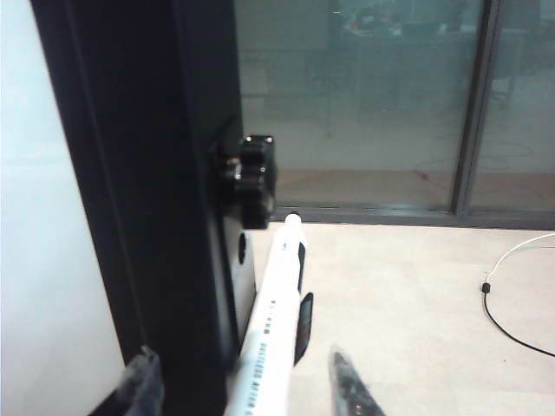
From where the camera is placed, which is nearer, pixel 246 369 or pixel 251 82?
pixel 246 369

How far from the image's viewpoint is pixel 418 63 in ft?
4.91

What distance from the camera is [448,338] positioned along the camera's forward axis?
47.22 inches

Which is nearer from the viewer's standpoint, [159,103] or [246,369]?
[159,103]

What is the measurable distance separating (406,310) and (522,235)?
0.82 m

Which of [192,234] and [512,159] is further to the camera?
[512,159]

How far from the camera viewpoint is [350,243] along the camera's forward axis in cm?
167.4

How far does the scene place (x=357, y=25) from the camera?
1459 millimetres

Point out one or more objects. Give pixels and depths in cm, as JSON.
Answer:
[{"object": "black knob", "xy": [252, 178], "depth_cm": 8.4}, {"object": "black frame post", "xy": [148, 173], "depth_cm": 7.6}, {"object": "pen", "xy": [270, 321], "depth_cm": 11.0}]

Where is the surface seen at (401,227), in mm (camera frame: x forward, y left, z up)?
(1808, -547, -95)

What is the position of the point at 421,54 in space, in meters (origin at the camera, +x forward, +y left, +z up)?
(1.480, -0.517, 0.570)

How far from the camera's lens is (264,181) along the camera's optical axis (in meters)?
0.09

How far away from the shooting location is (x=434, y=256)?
1591 millimetres

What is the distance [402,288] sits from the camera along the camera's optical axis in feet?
4.63

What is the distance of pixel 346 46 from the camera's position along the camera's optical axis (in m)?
1.49

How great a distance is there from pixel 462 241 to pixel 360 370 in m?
0.88

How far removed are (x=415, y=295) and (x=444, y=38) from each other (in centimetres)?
93.4

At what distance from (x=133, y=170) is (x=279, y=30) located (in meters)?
1.56
